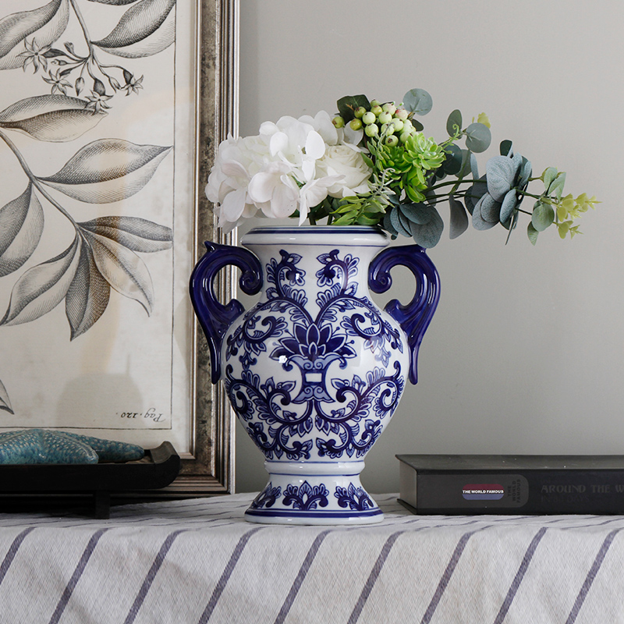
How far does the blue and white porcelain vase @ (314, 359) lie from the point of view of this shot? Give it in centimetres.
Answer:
Maybe 98.4 cm.
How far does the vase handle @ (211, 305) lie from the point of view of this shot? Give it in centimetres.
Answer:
Maybe 105.9 cm.
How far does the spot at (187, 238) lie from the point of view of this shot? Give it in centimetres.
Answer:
Maybe 126.3 cm.
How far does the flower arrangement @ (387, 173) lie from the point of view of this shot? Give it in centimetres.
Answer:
Maybe 100.9 cm.
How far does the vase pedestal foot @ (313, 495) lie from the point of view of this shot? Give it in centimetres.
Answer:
Maybe 99.9 cm.
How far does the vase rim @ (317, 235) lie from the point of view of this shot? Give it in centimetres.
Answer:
Maybe 101.3 cm.
